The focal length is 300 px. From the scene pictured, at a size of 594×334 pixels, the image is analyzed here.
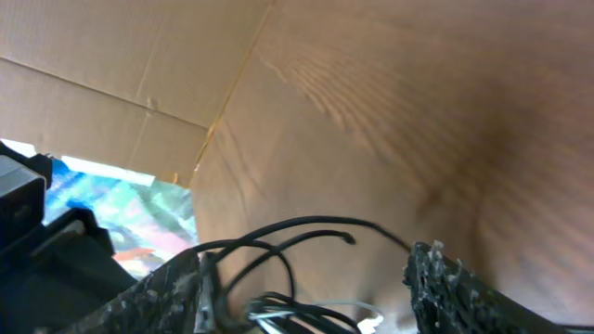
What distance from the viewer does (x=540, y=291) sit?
0.196 m

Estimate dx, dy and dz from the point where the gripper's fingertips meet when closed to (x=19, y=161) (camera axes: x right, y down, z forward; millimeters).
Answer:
(-139, -37, 56)

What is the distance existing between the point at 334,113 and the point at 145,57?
55.4 centimetres

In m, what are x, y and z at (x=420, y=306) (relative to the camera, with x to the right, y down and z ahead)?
(0.037, 0.041, 0.087)

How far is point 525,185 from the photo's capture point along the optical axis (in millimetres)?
219

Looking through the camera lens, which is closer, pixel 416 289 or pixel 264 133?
pixel 416 289

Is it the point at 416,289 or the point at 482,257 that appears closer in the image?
the point at 416,289

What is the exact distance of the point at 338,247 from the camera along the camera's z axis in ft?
1.169

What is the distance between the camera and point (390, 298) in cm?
28.3

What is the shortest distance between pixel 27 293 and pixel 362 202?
28.7cm

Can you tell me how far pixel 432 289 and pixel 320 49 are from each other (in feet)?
1.606

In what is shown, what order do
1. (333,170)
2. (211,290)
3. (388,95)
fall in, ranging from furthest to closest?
(211,290), (333,170), (388,95)

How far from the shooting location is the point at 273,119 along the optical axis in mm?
588

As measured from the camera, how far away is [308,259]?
39.3 cm

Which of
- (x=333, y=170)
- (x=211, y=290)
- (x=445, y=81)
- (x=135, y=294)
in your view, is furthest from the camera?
(x=211, y=290)

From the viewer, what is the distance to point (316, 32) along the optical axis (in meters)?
0.538

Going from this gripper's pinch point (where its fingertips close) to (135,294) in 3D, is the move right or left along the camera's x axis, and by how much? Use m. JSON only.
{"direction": "left", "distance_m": 0.036}

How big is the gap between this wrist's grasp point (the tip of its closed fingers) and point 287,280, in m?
0.347

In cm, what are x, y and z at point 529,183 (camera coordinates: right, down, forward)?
(17.1, 1.3, 21.7)

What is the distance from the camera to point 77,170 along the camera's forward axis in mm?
815

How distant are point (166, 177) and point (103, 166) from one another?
6.66 inches

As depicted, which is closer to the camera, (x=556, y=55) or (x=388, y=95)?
(x=556, y=55)

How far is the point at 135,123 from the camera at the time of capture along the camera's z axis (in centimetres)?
80.5

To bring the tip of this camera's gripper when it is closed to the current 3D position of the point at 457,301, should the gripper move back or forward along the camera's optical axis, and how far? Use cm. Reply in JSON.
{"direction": "back", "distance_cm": 2.7}

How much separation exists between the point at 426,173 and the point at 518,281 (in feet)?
0.371

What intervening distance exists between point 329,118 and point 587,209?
29.9 cm

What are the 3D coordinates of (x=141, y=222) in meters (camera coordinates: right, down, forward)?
(-0.495, 0.183, 0.972)
